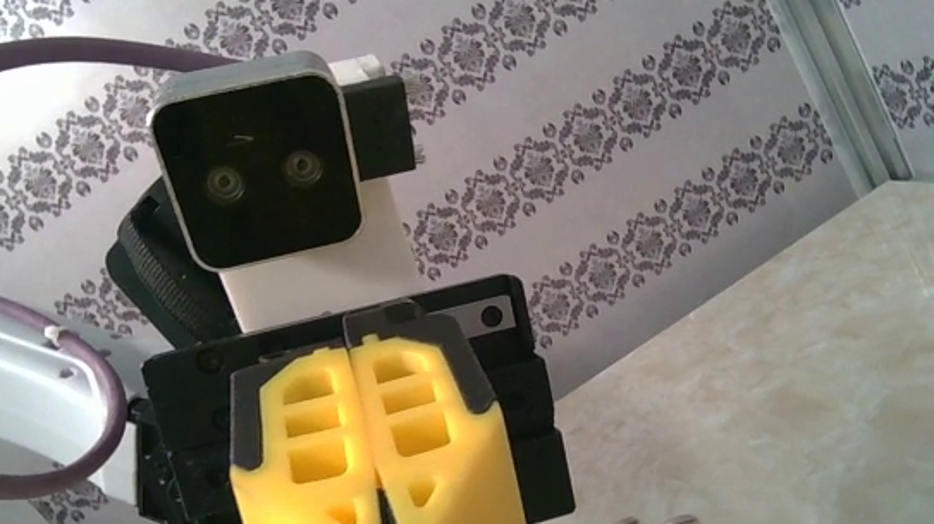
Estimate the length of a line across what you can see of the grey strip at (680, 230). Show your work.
Physical size ≈ 6.3 cm
Endpoints: (661, 201), (692, 249)
Apparent size = √((692 − 661)² + (249 − 201)²) = 57 px
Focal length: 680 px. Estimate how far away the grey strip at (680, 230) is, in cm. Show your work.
Distance from the camera = focal length × physical size ÷ apparent size = 680 × 6.3 ÷ 57 = 75.2 cm
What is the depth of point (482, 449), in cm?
11.6
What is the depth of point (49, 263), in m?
0.679
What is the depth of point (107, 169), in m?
0.662
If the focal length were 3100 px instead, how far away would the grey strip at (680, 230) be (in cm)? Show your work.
Distance from the camera = focal length × physical size ÷ apparent size = 3100 × 6.3 ÷ 57 = 342.6 cm
